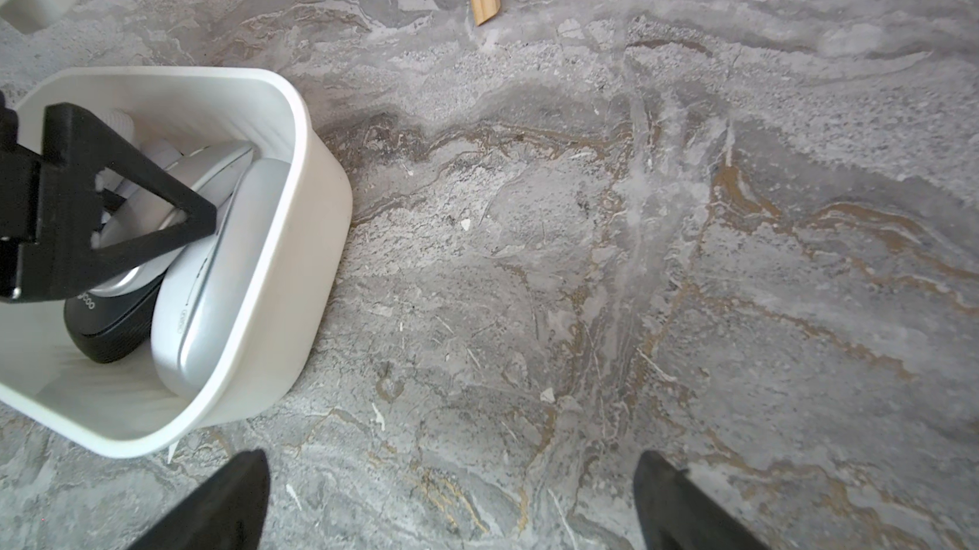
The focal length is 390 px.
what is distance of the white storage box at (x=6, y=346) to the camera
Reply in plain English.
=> The camera is separated from the white storage box by 209 mm.
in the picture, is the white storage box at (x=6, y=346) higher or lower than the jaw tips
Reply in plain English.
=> In the picture, the white storage box at (x=6, y=346) appears higher than the jaw tips.
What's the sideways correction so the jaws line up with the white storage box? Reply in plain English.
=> To line the gripper up with the white storage box, it needs to move 238 mm to the left.
